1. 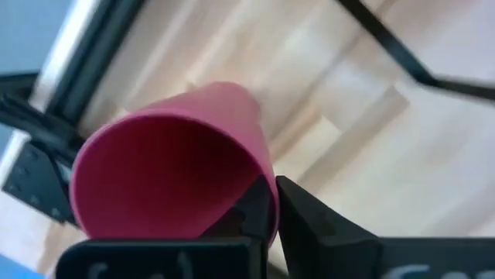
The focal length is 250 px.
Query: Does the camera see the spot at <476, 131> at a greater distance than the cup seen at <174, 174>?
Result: Yes
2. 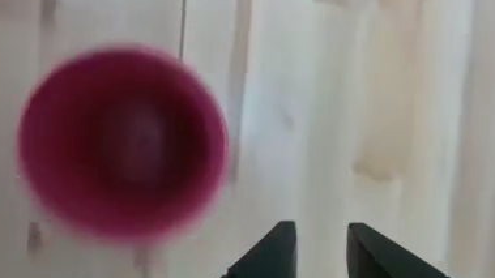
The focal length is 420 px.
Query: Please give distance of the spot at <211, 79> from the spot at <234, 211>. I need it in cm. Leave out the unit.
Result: 9.4
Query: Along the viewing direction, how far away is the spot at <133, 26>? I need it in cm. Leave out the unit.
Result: 28.8
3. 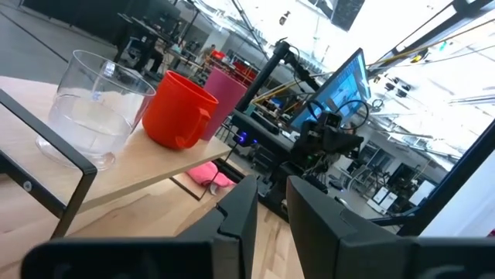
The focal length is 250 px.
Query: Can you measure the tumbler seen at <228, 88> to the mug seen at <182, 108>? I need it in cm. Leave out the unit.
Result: 16.4
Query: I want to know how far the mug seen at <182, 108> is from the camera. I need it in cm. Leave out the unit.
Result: 34.7
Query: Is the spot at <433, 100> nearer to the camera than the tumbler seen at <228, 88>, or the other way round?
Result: tumbler seen at <228, 88>
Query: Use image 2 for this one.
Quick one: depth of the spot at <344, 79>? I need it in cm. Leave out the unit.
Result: 31.5
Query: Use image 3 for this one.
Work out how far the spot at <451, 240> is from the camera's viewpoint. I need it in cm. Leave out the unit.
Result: 3.5
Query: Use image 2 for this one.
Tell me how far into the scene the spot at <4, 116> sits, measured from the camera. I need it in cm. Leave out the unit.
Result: 27.4
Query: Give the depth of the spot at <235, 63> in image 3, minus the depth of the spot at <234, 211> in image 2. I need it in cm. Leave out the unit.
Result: 478.6
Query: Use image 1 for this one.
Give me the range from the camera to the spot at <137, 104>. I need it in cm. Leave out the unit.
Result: 21.5
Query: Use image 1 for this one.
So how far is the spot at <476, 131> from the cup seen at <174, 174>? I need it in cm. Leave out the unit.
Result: 24.5
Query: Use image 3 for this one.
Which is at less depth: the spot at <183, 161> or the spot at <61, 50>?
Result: spot at <183, 161>
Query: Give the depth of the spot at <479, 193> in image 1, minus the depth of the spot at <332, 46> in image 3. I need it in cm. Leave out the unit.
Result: -454.8
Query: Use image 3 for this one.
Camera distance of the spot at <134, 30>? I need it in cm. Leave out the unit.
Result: 466.6
